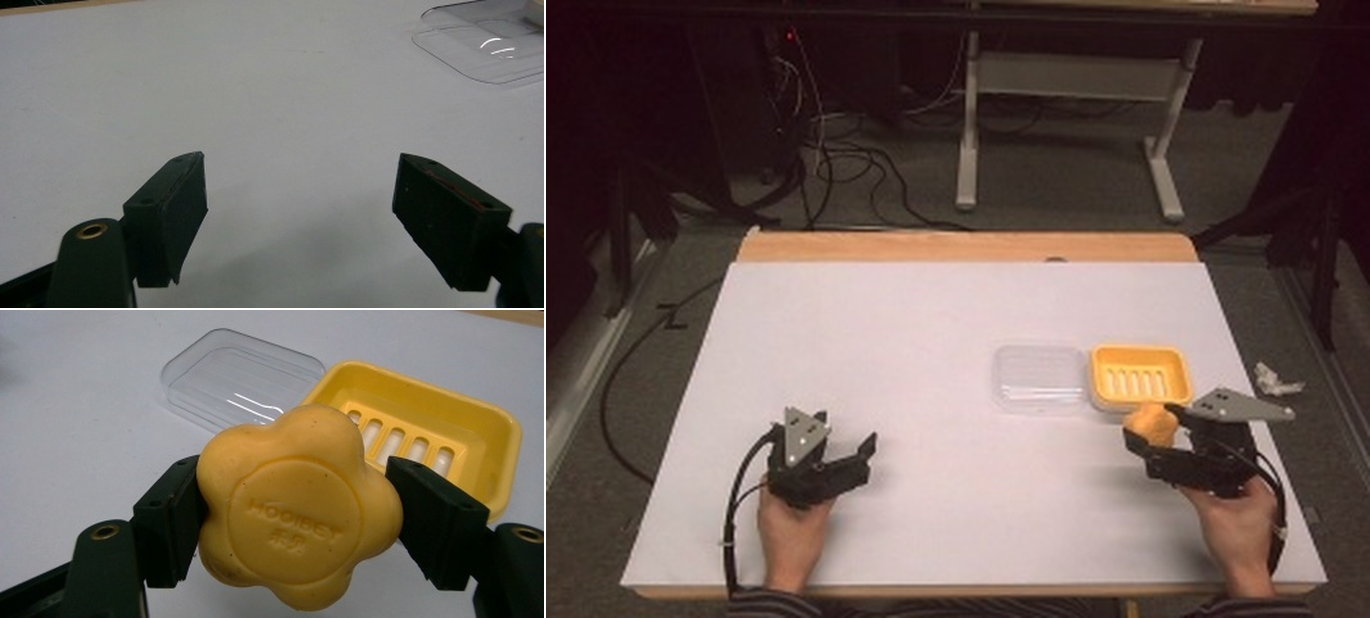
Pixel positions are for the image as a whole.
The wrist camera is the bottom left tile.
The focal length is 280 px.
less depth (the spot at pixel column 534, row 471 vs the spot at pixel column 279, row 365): the spot at pixel column 534, row 471
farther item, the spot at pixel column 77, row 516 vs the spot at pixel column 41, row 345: the spot at pixel column 41, row 345
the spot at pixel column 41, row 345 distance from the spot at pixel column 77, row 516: 240 millimetres
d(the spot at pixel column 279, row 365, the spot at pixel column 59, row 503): 213 millimetres
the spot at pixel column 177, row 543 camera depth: 69 millimetres
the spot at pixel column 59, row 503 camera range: 194 millimetres
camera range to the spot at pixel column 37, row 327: 329 millimetres
